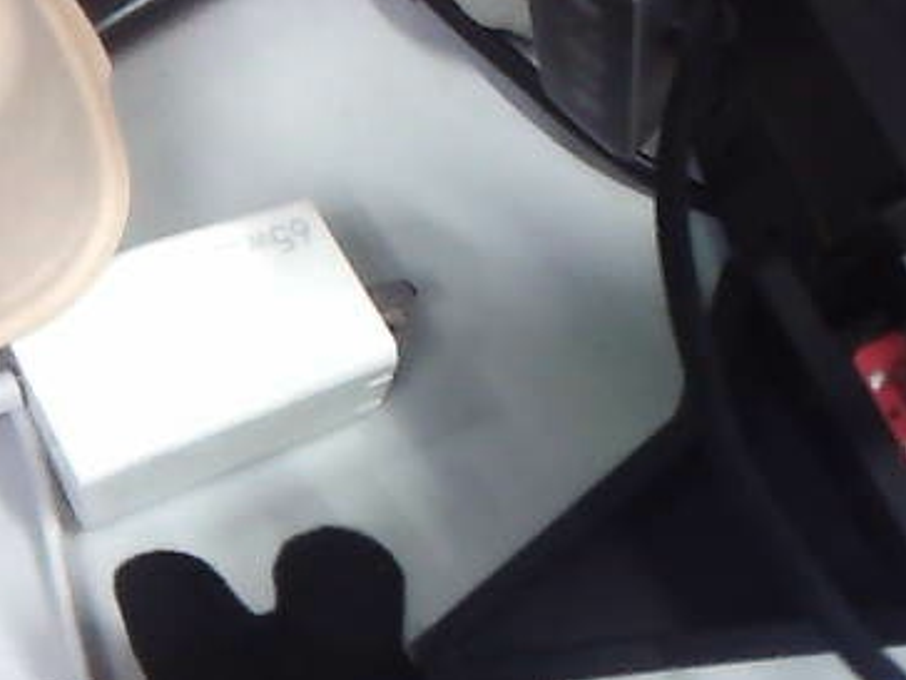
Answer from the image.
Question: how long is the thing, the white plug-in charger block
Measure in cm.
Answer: I'd put the white plug-in charger block at 6.7 centimeters.

